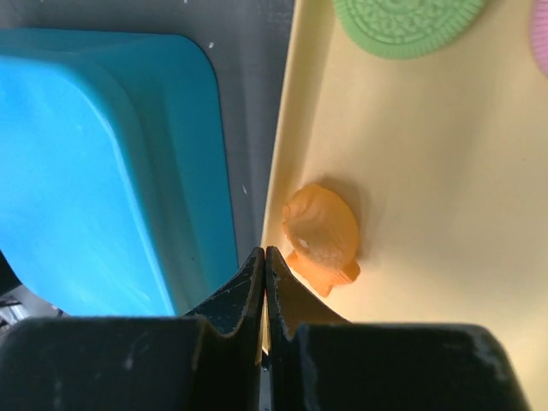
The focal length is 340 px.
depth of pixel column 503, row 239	12 centimetres.
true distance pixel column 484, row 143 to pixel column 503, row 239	4 centimetres.
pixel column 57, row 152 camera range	14 centimetres.
